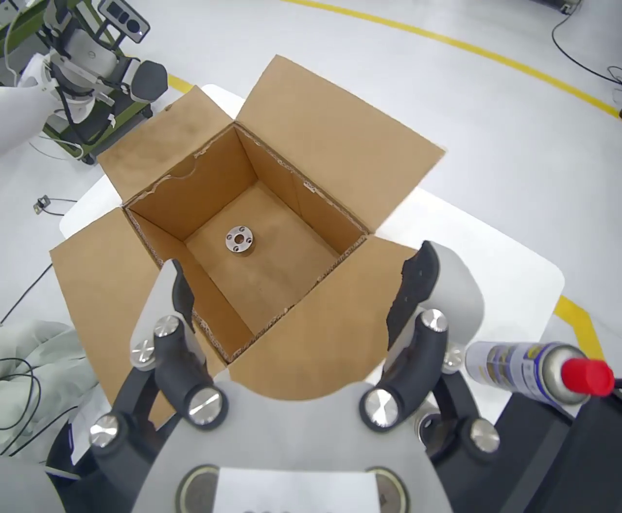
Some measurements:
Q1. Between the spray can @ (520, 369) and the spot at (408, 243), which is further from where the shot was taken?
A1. The spot at (408, 243)

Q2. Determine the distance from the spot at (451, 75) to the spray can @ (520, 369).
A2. 199.0 centimetres

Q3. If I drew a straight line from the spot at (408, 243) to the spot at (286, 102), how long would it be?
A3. 32.6 centimetres

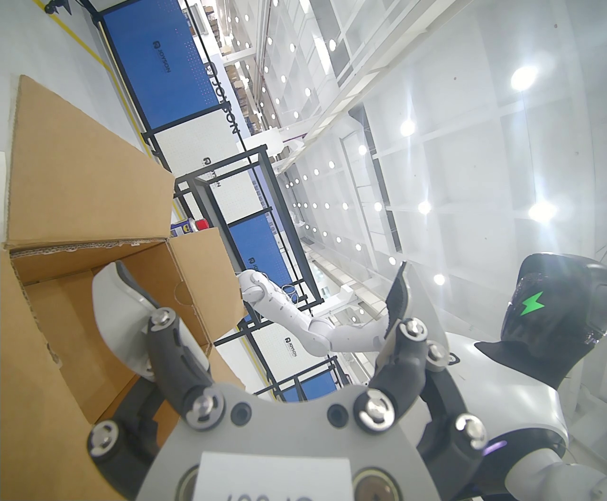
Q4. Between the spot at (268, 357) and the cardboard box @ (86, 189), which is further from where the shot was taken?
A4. The spot at (268, 357)

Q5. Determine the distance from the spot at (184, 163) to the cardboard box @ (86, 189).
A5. 299.8 centimetres

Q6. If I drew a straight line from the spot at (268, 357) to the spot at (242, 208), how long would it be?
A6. 214.0 centimetres

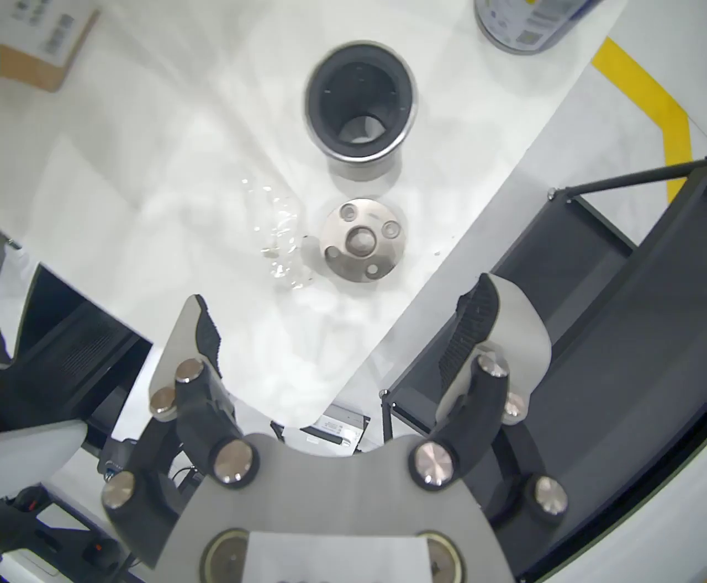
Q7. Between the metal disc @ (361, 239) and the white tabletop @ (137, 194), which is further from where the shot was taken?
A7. The white tabletop

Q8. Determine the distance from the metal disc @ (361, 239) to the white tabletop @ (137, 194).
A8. 18.8 centimetres

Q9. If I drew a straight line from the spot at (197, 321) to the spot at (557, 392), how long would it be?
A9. 54.7 centimetres

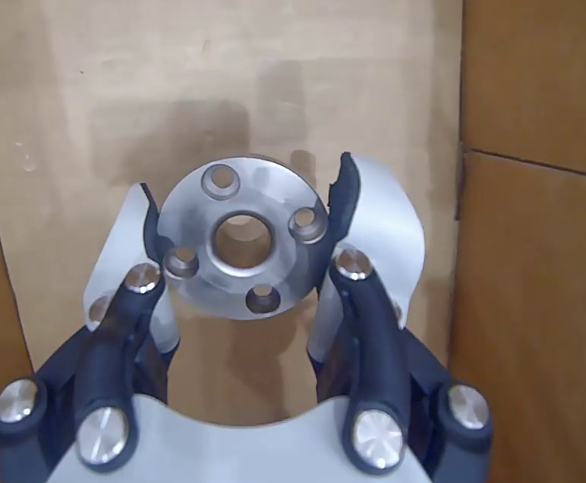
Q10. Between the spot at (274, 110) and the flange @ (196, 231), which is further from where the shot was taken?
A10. The spot at (274, 110)

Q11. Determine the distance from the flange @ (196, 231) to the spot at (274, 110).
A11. 6.8 centimetres

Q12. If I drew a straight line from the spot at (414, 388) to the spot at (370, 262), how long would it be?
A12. 2.8 centimetres

